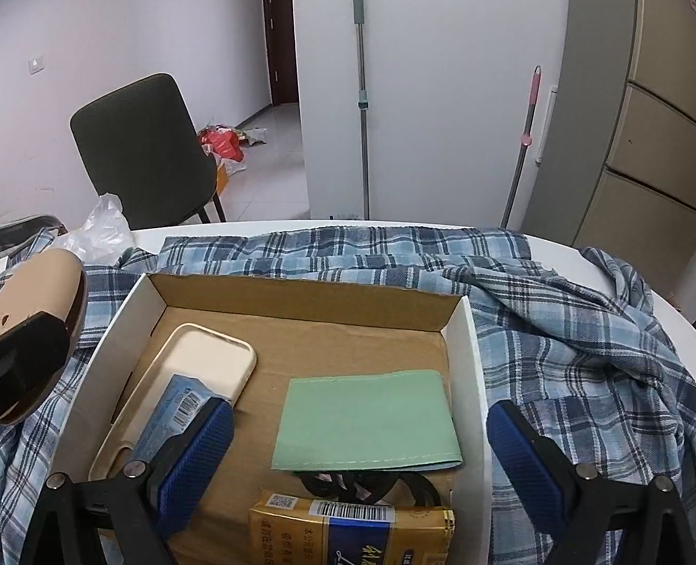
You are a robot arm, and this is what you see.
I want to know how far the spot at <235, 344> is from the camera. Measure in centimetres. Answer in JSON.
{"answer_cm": 21.6}
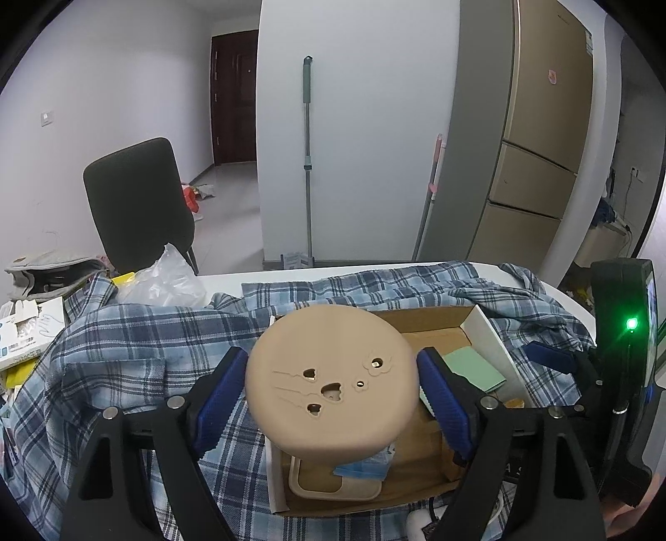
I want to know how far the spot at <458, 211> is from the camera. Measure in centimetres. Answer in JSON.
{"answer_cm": 106.8}
